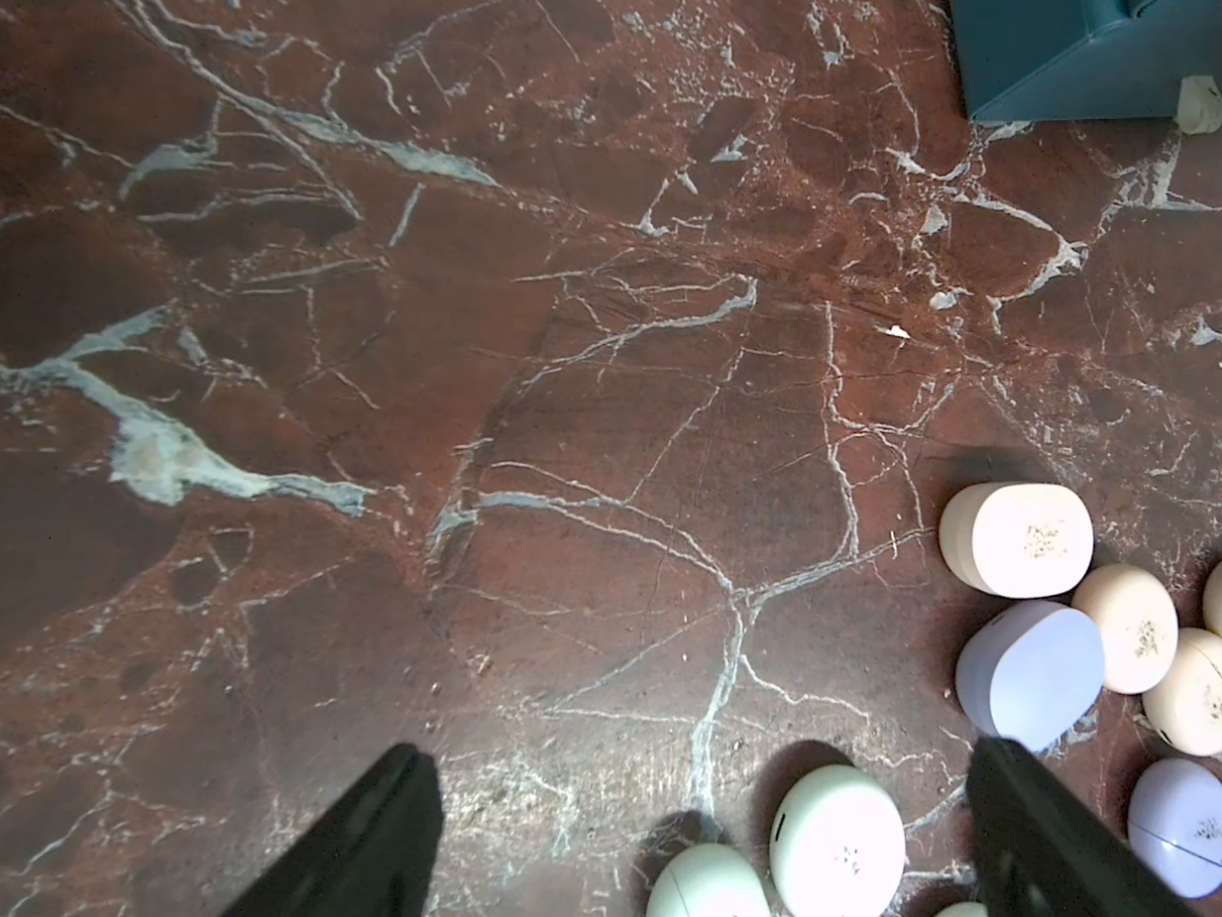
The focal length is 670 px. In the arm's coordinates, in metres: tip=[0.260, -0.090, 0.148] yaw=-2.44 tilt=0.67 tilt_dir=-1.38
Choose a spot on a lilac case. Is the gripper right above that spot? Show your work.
Lilac case: at (1182, 821)
Spot straight below the gripper: (556, 595)
Offset right in the image ~ 0.259 m
Offset up in the image ~ -0.101 m
Image right, in the arm's axes = (cos(yaw), sin(yaw)) = (cos(-2.44), sin(-2.44)) = (-0.764, -0.645)
Image up, in the arm's axes = (-sin(yaw), cos(yaw)) = (0.645, -0.764)
Move = offset right * image right + offset up * image up = 0.259 * (-0.764, -0.645) + (-0.101) * (0.645, -0.764) = (-0.263, -0.090) m
Target = tip + move = (0.260, -0.090) + (-0.263, -0.090) = (-0.003, -0.180) m
Distance to move = sqrt((-0.263)**2 + (-0.090)**2) = 0.278 m
Lined up (within 0.02 m)? 0.278 >= 0.02, so no
